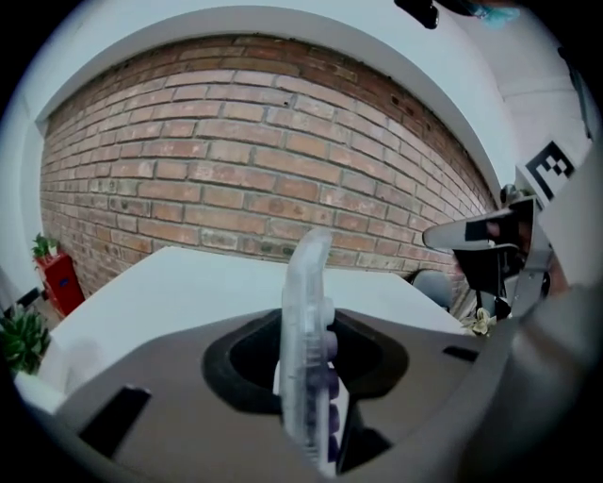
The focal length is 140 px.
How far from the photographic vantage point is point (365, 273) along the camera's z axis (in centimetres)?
45.8

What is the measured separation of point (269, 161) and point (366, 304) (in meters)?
0.418

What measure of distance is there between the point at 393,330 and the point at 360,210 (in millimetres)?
391

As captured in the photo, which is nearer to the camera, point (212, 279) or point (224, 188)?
point (212, 279)

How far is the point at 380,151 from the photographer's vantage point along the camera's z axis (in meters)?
0.360

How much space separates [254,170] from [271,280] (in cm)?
27.2

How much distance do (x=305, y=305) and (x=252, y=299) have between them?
0.677ft

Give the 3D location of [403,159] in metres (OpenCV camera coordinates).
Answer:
(0.342, -0.271, 0.380)

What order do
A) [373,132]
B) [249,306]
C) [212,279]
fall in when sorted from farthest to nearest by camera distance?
1. [373,132]
2. [212,279]
3. [249,306]

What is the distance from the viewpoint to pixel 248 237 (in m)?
0.366

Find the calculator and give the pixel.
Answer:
[306,350]

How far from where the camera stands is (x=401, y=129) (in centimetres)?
34.8

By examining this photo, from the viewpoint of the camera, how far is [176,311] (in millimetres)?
168

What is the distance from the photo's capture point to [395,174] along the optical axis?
0.390 metres

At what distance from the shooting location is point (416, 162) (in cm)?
39.2

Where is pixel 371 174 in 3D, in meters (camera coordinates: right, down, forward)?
(0.207, -0.198, 0.376)

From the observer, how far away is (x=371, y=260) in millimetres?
464

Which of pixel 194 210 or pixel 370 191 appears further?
pixel 370 191
